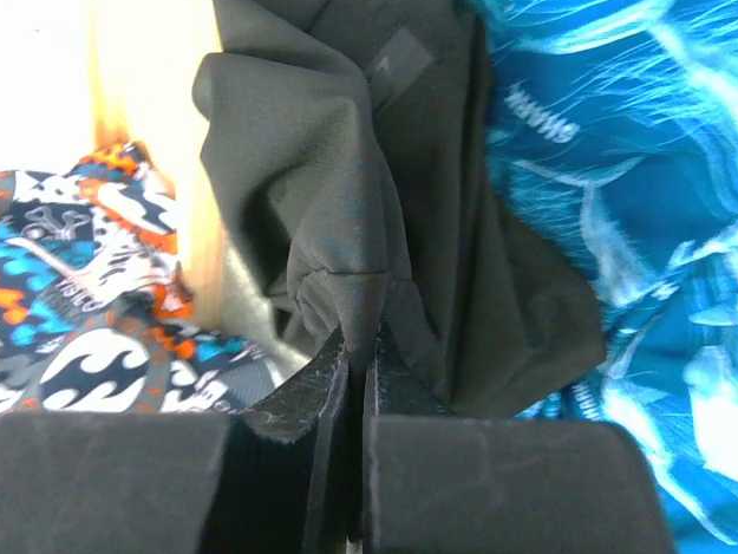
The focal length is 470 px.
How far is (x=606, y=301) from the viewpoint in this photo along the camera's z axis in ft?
0.634

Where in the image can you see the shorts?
[335,193]

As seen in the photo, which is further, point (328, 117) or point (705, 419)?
point (705, 419)

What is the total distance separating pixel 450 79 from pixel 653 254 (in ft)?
0.300

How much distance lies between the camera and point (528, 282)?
0.189m

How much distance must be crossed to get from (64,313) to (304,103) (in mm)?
497

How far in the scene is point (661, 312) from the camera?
0.189 metres

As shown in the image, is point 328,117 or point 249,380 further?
point 249,380

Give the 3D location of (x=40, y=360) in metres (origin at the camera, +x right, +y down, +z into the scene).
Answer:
(-0.343, 0.088, 0.490)

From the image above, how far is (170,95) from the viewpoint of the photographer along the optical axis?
50.8 cm

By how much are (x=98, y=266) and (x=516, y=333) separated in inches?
22.60

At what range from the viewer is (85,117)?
1.927ft

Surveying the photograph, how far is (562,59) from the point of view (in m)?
0.127

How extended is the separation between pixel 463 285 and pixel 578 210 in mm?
51

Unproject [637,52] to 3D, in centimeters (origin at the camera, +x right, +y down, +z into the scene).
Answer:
(7.1, -6.0, 12.0)

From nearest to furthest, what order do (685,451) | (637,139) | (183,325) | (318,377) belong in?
(318,377), (637,139), (685,451), (183,325)

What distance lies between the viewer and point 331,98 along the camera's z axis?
135mm

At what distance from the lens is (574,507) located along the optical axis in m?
0.030
